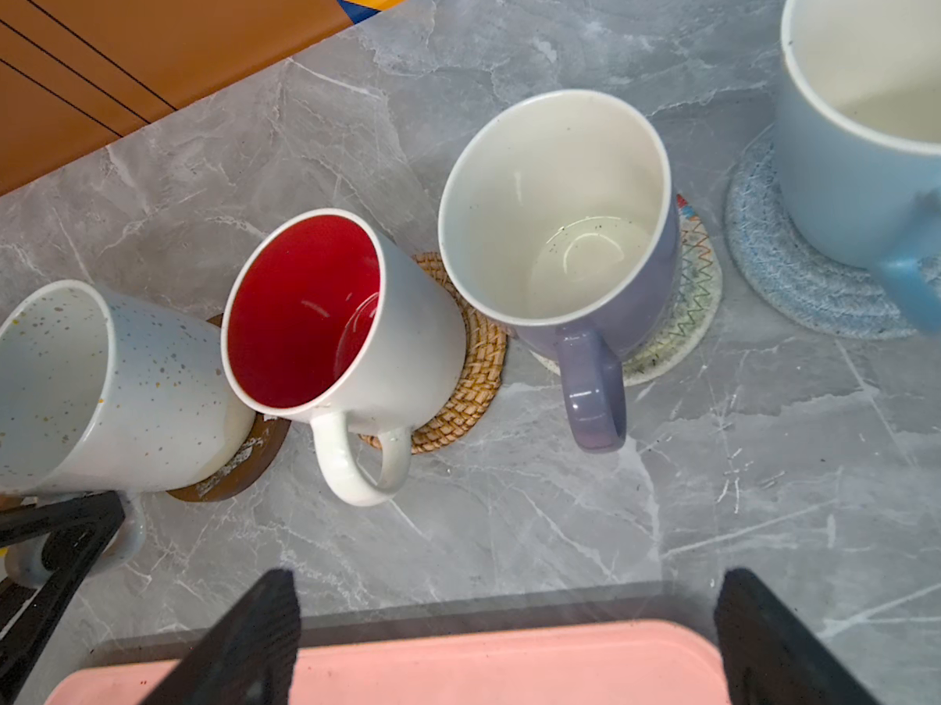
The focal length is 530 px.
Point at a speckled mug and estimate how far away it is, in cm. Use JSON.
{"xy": [103, 400], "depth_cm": 21.8}
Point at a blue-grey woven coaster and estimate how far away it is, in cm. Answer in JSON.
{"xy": [821, 293], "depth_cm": 22.5}
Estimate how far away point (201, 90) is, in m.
0.490
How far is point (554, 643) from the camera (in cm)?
21.9
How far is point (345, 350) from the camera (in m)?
0.295
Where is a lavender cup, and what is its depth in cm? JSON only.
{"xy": [556, 208], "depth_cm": 25.5}
